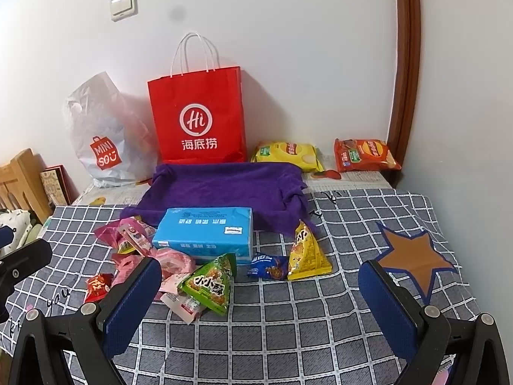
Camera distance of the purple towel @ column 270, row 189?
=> 53.9 cm.
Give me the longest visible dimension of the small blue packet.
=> 5.7 cm.
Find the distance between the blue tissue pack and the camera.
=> 34.5 cm.
